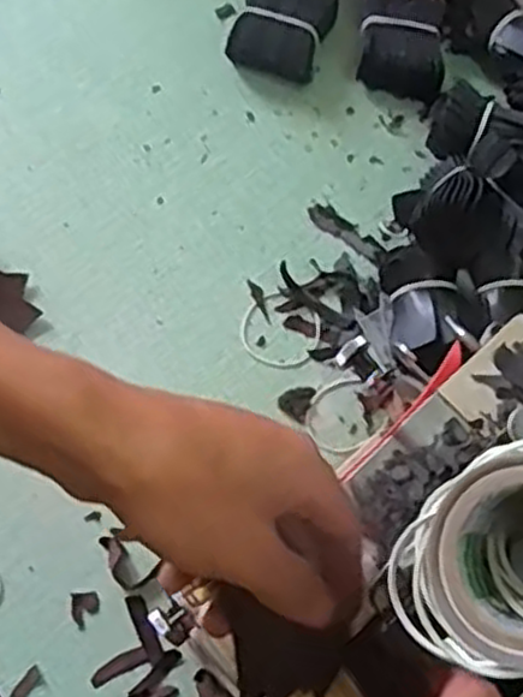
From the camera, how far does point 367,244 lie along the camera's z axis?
0.58 m

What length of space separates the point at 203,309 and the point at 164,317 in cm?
2.6

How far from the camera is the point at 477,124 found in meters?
0.56

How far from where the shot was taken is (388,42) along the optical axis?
593 millimetres

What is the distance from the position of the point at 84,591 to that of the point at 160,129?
0.32 meters

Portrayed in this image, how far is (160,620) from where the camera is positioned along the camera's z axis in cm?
48.2

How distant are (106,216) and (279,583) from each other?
346 millimetres

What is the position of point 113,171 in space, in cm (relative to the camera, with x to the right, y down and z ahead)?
(-9.9, -12.0, 60.7)

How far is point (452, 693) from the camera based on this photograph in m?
0.31

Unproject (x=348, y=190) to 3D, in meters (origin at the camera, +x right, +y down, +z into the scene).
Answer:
(0.060, -0.108, 0.597)

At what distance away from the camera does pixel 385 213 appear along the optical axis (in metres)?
0.59

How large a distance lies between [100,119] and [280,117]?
0.12 meters

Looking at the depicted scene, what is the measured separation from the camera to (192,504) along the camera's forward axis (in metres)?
0.30

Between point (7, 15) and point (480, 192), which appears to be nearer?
point (480, 192)

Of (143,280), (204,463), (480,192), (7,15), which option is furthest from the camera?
(7,15)

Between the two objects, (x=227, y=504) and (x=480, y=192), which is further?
(x=480, y=192)

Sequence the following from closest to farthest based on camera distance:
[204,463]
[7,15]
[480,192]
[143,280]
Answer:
[204,463], [480,192], [143,280], [7,15]

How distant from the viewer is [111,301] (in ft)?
1.89

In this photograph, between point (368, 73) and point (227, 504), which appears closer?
point (227, 504)

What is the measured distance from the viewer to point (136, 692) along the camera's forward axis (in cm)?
50.1

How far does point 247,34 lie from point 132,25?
88 millimetres

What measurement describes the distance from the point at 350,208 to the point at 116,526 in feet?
0.85

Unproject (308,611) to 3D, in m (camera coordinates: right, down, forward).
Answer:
(0.018, 0.102, 0.330)
